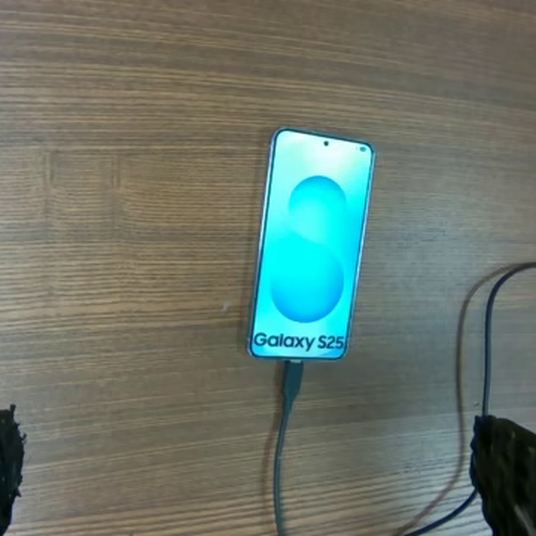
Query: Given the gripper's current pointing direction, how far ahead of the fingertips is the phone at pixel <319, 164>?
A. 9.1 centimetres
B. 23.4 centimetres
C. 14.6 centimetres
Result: B
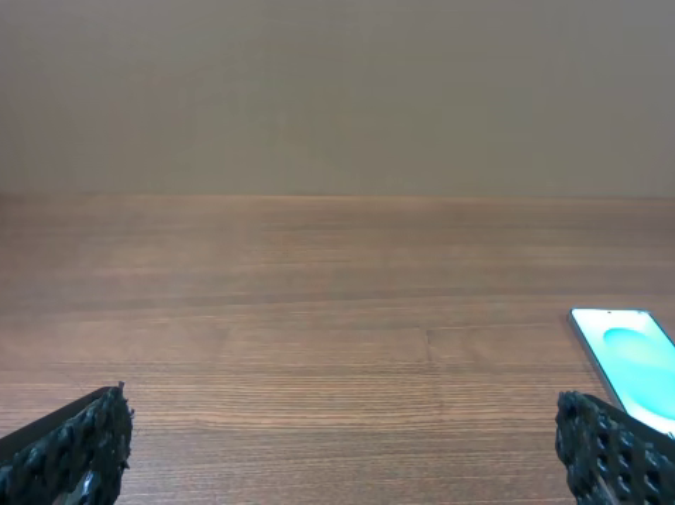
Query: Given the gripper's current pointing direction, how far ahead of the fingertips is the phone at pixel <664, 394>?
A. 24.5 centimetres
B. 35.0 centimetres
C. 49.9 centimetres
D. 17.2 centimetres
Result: D
